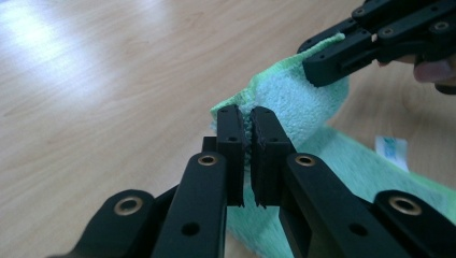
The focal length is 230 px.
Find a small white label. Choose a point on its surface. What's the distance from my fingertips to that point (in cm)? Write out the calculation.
Where the fingertips would meet: at (238, 118), depth ~ 10.8 cm
Small white label: at (392, 151), depth ~ 20.2 cm
Ahead = object depth - fingertip depth = 20.2 - 10.8 = 9.4 cm
Right of the fingertips ~ 13.8 cm
Down from the fingertips ~ 2.4 cm
Straight-line distance = sqrt(ahead**2 + right**2 + down**2) = sqrt(9.4**2 + 13.8**2 + 2.4**2) = 16.9 cm
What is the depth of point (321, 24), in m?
0.33
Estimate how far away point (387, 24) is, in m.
0.16
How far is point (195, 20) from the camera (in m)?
0.31
